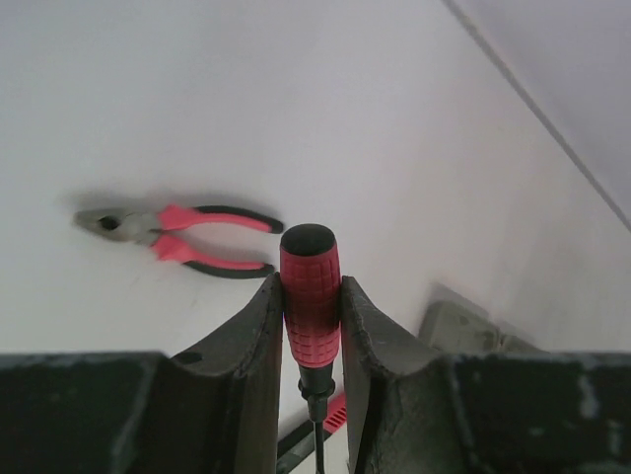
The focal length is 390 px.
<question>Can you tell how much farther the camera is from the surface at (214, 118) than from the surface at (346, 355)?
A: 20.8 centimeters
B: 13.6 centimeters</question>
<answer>A</answer>
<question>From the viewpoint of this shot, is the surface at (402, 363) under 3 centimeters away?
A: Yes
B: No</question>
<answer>B</answer>
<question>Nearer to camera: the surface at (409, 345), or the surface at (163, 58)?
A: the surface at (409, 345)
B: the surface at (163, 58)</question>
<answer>A</answer>
